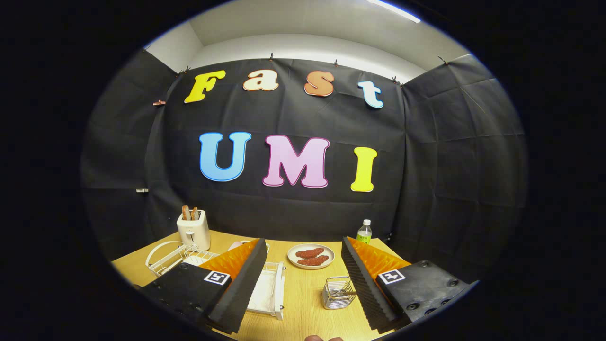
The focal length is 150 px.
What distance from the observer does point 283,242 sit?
27.30 inches

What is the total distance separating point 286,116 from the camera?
764 millimetres

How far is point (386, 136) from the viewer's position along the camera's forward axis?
0.867 meters

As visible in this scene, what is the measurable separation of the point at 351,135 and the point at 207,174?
83.3 cm

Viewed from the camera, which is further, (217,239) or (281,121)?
(281,121)

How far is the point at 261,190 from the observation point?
2.480 ft

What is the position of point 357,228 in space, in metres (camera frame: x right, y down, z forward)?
(0.299, 0.354, 0.850)

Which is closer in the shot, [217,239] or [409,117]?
[217,239]

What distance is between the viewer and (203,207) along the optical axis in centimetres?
71.7

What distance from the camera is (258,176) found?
0.751 m

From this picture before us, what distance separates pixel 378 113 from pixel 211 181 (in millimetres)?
1101

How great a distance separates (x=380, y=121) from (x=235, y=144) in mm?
881

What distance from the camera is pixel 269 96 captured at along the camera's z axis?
0.743 m

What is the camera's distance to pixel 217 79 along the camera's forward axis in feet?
2.234

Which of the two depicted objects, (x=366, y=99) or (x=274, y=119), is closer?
(x=274, y=119)

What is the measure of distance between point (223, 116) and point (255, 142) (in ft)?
0.909

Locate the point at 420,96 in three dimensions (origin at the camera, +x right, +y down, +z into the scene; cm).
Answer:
(81.9, -67.2, 73.9)

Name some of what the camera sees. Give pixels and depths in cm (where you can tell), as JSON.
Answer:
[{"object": "toaster", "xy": [194, 229], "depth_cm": 44.9}, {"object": "dish rack", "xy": [189, 258]}]
